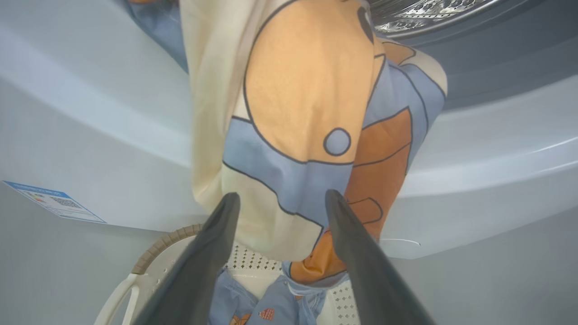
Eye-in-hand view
[request] the depth at pixel (422, 271) (centimeters)? Reply in plain English.
[reply] 40.6 centimetres, roughly.
[request] the depth at pixel (184, 131) (centimeters)? Reply in plain English.
[reply] 15.9 centimetres, roughly.
[request] the depth at pixel (252, 169) (centimeters)? Reply in plain English.
[reply] 9.2 centimetres, roughly.
[request] the depth at pixel (118, 215) (centimeters)? Reply in plain English.
[reply] 26.1 centimetres, roughly.
[request] the depth at pixel (134, 61) (centimeters)? Reply in plain English.
[reply] 11.6 centimetres, roughly.
[request] the depth at pixel (402, 122) (centimeters)? Reply in plain English.
[reply] 11.4 centimetres, roughly.
